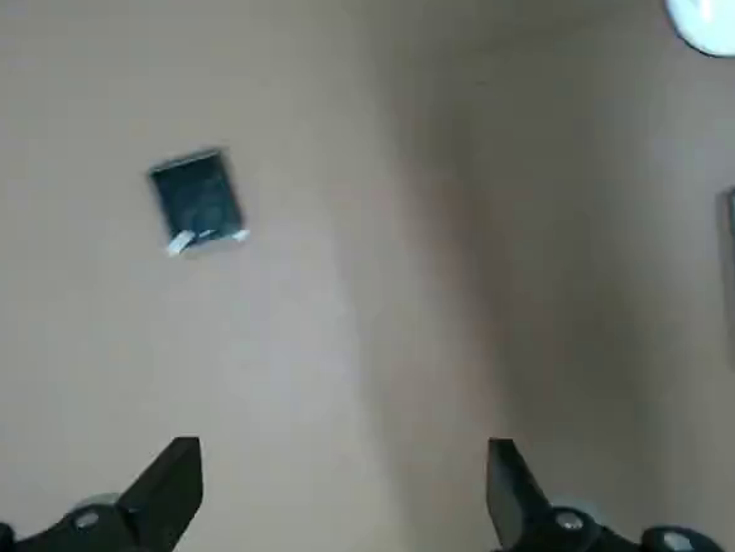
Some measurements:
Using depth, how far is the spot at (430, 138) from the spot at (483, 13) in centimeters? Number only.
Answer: 12.6
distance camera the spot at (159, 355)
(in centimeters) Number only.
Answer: 53.3
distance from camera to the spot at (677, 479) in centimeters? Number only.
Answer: 57.1
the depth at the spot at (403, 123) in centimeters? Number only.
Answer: 49.0
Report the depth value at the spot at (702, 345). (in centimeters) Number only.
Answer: 54.0
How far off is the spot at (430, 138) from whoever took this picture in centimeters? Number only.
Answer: 49.2
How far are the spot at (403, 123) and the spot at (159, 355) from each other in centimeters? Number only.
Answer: 35.7
